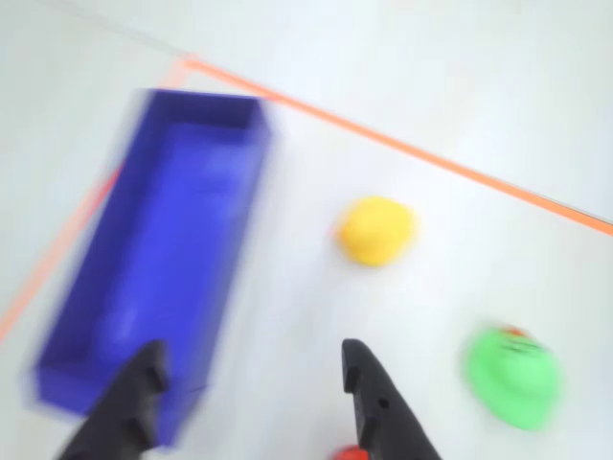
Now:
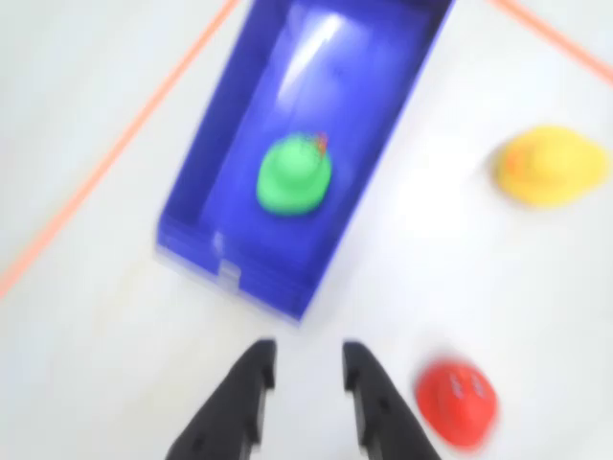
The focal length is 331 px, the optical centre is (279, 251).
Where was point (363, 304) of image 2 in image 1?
[248, 415]
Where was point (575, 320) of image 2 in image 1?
[441, 366]
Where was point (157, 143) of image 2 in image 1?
[30, 310]
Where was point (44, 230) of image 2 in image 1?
out of view
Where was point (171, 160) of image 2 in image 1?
[44, 323]
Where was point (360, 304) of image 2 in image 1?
[245, 416]
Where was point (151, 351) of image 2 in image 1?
out of view
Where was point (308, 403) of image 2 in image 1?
out of view
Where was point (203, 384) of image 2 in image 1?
out of view
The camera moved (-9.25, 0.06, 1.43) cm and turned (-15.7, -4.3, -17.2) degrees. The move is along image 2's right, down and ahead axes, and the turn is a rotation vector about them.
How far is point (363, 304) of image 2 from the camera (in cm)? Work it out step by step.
Match in image 1: (248, 415)
Lens distortion: small
Corrected for the turn = (248, 415) rotated by (15.7, 4.3, 17.2) degrees = (244, 303)
Parallax in x = 244 - 363 = -119 px
Pixels from centre = 244 - 279 = -35 px
Depth = (focal length * move right - pixels from centre * move ahead) / parallax = (331 * (-9.25) - (-35) * 1.43) / (-119) = (-3061.75 - (-50.05)) / (-119) = -3011.7 / (-119) = 25.3 cm
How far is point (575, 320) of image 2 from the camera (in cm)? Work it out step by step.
Match in image 1: (441, 366)
Lens distortion: small
Corrected for the turn = (441, 366) rotated by (15.7, 4.3, 17.2) degrees = (432, 318)
Parallax in x = 432 - 575 = -143 px
Pixels from centre = 432 - 279 = 153 px
Depth = (focal length * move right - pixels from centre * move ahead) / parallax = (331 * (-9.25) - 153 * 1.43) / (-143) = (-3061.75 - 218.79) / (-143) = -3280.54 / (-143) = 22.9 cm
